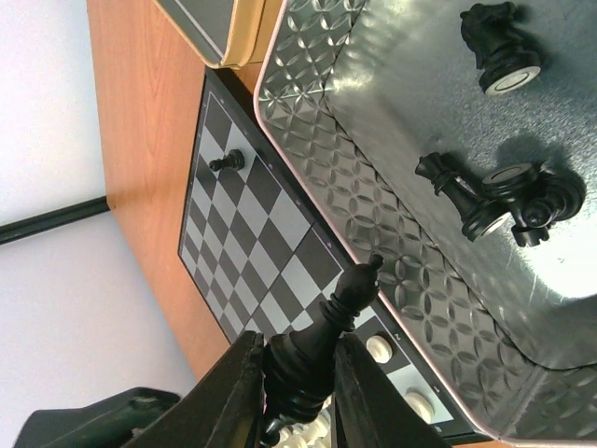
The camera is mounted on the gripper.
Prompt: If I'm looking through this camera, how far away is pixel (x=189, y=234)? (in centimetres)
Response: 40.8 centimetres.

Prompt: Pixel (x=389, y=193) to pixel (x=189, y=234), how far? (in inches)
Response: 11.1 inches.

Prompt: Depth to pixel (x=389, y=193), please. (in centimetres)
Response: 18.1 centimetres.

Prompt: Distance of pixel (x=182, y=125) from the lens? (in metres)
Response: 0.363 metres.

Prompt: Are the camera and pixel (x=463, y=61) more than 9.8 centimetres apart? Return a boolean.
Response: True

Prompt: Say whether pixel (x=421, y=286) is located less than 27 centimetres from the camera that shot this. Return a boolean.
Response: True

